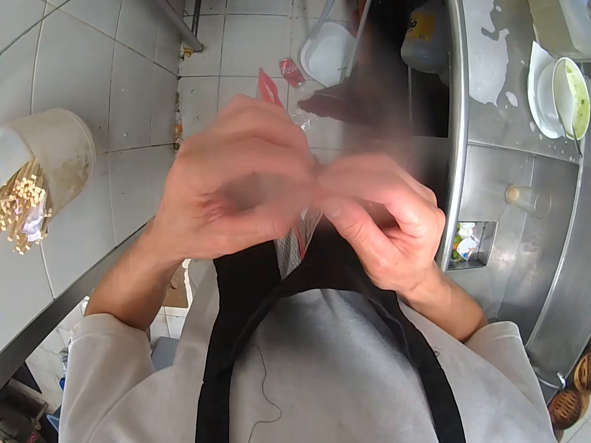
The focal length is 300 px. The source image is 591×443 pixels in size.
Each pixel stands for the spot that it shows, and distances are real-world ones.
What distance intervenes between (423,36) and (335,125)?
600mm

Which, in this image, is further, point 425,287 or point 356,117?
point 356,117

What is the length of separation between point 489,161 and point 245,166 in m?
0.842

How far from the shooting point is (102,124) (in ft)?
1.928

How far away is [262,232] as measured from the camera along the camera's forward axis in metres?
0.173

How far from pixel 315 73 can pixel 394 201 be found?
45.17 inches

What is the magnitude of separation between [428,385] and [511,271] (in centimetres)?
94.6

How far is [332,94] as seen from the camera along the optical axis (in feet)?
3.831

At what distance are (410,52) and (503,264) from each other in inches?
30.28

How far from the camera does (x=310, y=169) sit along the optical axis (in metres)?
0.181

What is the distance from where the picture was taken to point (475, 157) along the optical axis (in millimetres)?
734

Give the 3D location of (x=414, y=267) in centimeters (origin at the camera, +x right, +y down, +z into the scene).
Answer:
(8.5, 3.4, 19.9)

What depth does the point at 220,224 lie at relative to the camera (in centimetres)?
17.7

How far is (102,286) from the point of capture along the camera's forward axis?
0.264m

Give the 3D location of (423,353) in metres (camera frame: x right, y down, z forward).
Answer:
(0.103, 0.109, 0.207)

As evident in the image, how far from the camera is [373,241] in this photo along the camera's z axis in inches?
7.56

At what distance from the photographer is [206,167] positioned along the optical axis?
160 mm

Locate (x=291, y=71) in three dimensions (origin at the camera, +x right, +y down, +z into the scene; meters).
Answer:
(-0.013, -0.632, 1.139)

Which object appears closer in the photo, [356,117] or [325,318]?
[325,318]

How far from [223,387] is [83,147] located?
1.222 ft
